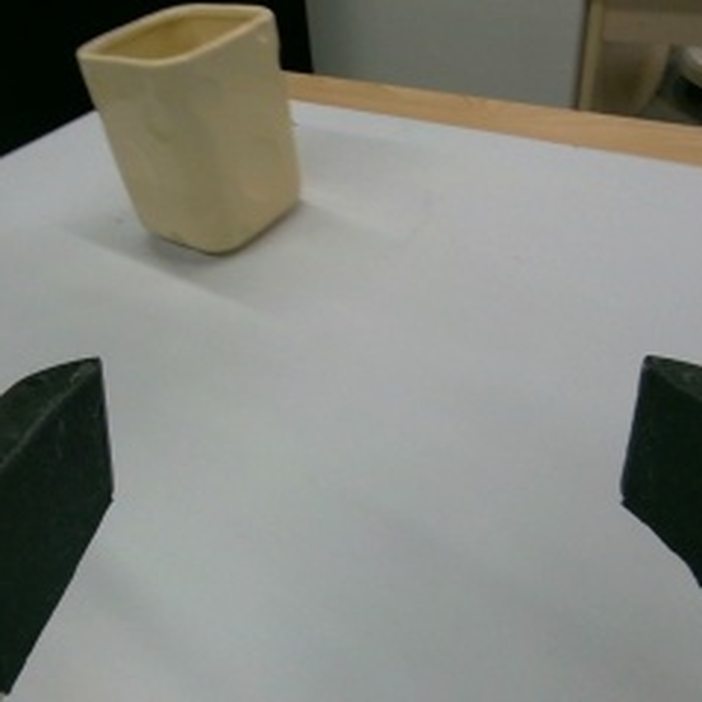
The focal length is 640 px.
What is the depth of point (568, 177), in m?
0.37
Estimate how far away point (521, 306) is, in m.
0.29
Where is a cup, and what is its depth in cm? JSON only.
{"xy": [183, 77], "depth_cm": 28.7}
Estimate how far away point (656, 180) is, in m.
0.35
